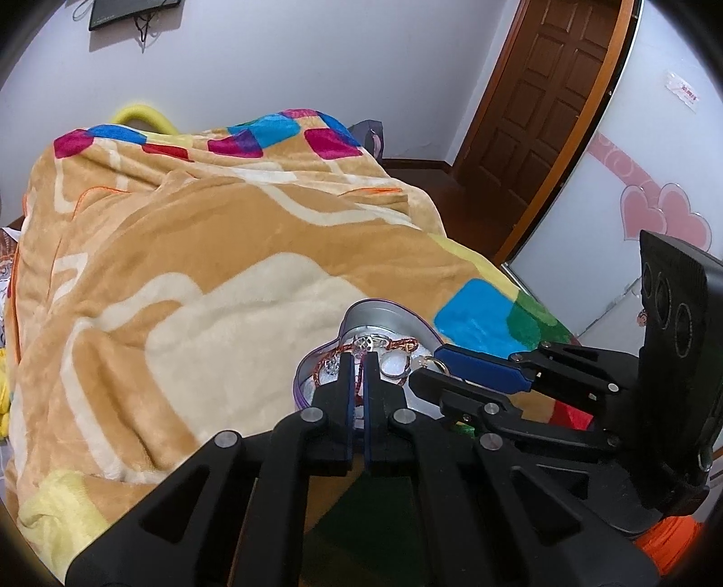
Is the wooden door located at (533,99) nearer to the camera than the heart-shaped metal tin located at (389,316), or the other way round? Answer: heart-shaped metal tin
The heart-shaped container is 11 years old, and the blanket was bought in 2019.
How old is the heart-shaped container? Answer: The heart-shaped container is 11 years old.
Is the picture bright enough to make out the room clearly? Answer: Yes, it's well lit.
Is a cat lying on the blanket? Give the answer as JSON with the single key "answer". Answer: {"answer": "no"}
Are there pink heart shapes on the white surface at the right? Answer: Yes, there are.
